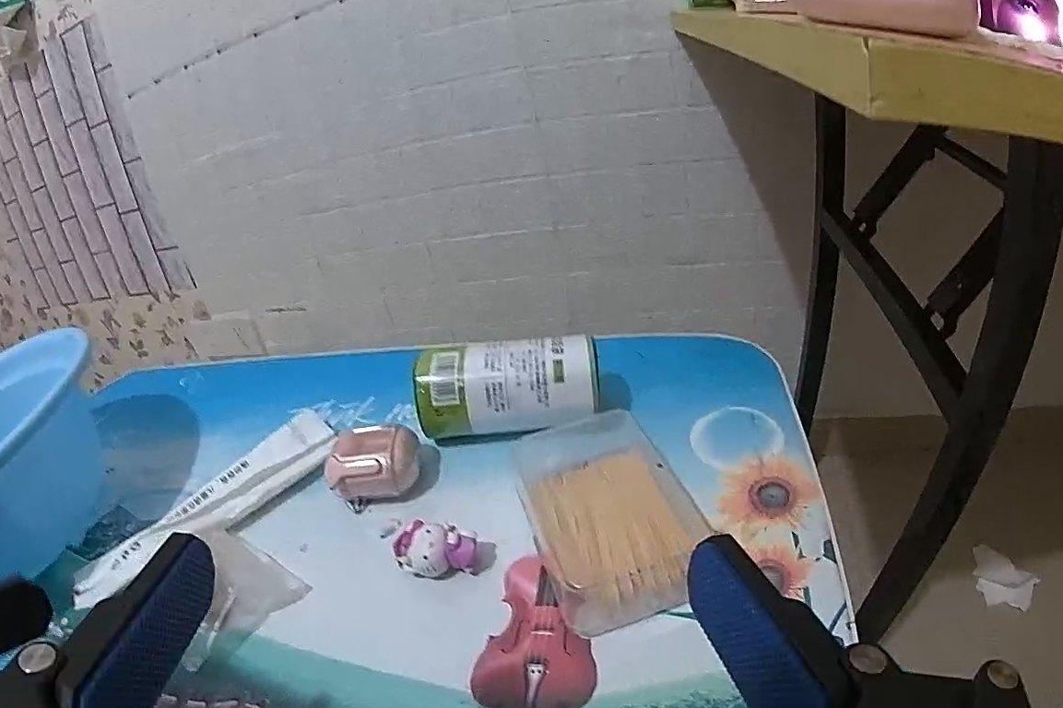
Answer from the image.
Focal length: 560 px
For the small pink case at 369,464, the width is 5 cm.
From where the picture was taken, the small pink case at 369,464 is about 27 cm away.
